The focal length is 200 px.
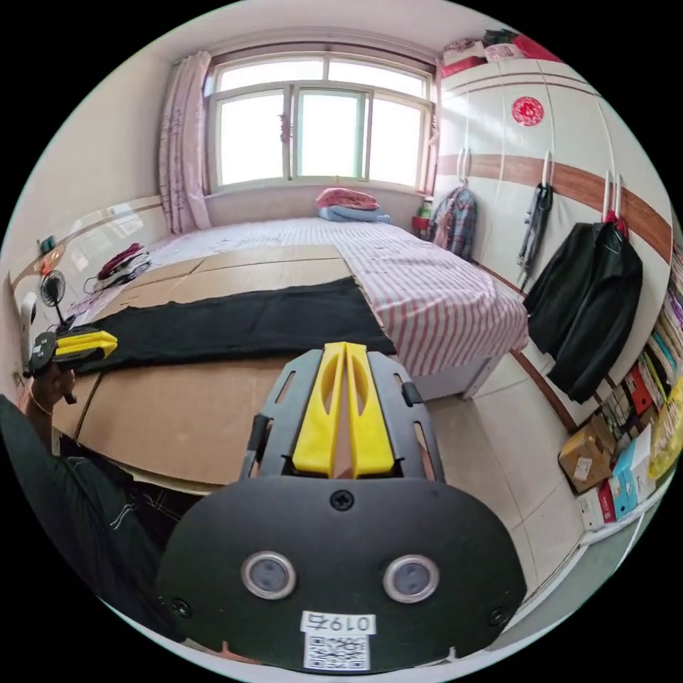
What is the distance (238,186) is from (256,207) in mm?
544

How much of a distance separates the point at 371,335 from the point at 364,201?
7.840ft

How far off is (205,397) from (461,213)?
2.615 metres

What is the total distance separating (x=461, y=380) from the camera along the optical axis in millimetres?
1087

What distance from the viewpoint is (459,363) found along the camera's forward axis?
2.696ft

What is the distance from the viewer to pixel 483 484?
77.0 cm

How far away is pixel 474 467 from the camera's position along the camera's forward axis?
2.811 feet

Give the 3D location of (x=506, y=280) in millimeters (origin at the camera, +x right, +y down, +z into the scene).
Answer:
(1637, -640, 1533)

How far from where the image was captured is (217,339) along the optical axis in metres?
0.407

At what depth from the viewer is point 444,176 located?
1.964 metres

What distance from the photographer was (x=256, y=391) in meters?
0.329

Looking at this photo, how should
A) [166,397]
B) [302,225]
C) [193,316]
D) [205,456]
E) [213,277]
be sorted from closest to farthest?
[205,456] < [166,397] < [193,316] < [213,277] < [302,225]

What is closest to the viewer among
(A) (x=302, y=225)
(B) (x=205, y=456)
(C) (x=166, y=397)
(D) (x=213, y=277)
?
(B) (x=205, y=456)

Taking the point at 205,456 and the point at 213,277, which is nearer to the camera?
the point at 205,456

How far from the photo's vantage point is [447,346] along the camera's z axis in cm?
72.6

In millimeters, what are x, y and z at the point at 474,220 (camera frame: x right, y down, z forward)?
(1473, -1388, 1696)

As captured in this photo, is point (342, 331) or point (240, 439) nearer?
point (240, 439)

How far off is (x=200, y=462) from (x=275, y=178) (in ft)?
11.219

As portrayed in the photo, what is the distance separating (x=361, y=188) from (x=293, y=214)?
107.3 cm

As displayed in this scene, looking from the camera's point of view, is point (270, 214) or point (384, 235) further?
point (270, 214)

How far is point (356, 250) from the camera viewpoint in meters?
1.134

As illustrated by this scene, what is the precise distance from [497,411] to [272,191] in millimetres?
3505

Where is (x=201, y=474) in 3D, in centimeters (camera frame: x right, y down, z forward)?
(-20.6, 18.9, 20.9)
